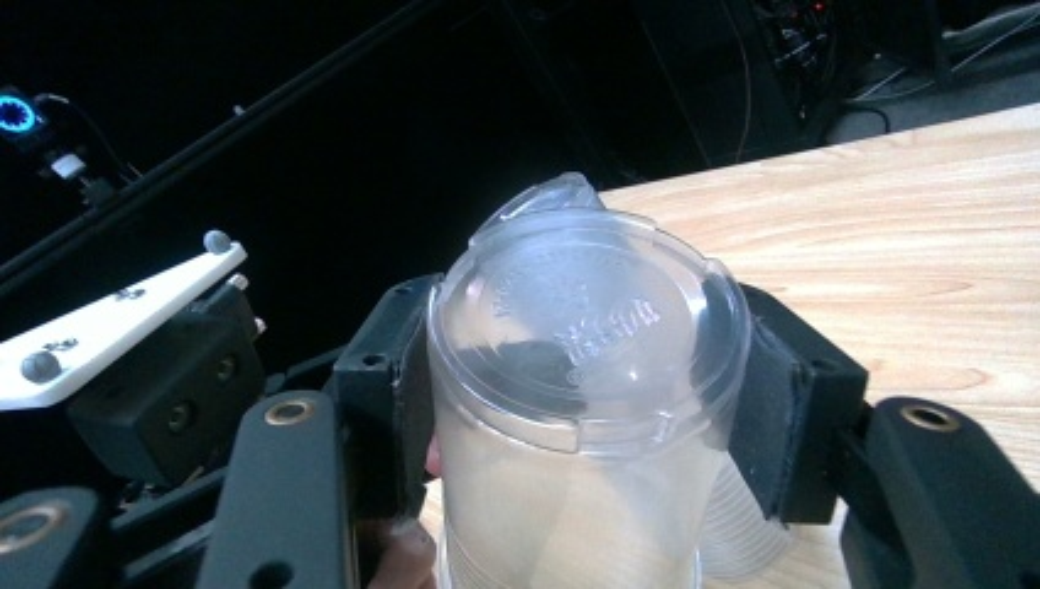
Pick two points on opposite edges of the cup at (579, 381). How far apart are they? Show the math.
Real size: about 4.7 cm
Opposite edges: (432, 381), (739, 381)
Size in pixels = 739 - 432 = 307 px
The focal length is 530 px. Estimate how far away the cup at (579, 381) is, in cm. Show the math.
Distance from the camera = focal length * real size / size in pixels = 530 * 4.7 / 307 = 8.1 cm
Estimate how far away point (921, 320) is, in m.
0.28
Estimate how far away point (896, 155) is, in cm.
40.7
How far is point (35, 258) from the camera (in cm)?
88.8
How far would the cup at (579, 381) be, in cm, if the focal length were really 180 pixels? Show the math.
Distance from the camera = focal length * real size / size in pixels = 180 * 4.7 / 307 = 2.8 cm
